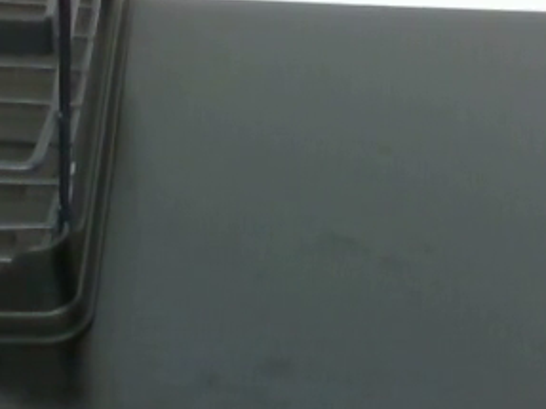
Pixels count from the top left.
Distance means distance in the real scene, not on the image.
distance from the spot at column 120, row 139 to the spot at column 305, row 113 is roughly 8 cm
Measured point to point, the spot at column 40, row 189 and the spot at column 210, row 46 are 13 cm apart.
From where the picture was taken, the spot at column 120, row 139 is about 48 cm away.
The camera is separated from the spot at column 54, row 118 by 39 cm.
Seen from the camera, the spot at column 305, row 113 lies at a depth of 51 cm.
